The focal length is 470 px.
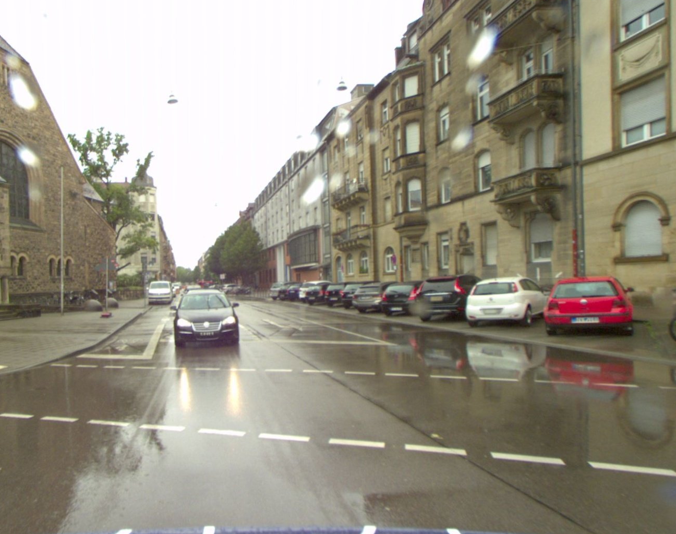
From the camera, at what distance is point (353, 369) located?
376 inches

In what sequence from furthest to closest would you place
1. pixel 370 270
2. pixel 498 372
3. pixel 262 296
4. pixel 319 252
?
pixel 319 252, pixel 262 296, pixel 370 270, pixel 498 372

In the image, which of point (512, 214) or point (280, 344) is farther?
point (512, 214)

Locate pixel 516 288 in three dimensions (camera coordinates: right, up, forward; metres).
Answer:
(4.95, -0.70, 16.16)

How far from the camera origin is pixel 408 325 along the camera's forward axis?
63.6ft

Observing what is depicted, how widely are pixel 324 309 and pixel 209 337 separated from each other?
1746 cm

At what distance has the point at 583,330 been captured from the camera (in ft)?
43.3

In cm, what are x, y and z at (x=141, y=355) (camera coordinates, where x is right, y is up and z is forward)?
(-501, -225, 1113)

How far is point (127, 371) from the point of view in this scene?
921cm

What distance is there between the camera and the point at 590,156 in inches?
824

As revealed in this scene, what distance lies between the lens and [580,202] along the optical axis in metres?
21.3

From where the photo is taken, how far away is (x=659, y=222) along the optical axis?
61.3 feet

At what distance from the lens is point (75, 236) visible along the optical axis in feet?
117

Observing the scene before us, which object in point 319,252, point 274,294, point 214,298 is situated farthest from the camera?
point 319,252

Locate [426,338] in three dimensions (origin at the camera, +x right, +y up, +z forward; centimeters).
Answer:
(287, -266, 1867)

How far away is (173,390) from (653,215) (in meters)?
17.2

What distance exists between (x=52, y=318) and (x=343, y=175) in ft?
99.1

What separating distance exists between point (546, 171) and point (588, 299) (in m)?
9.83

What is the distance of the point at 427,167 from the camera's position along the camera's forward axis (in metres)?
32.0

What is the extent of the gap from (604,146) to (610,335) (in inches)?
347

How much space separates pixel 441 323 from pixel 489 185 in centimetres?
1235

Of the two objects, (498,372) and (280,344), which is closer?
(280,344)

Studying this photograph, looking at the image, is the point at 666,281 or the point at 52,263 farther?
the point at 52,263
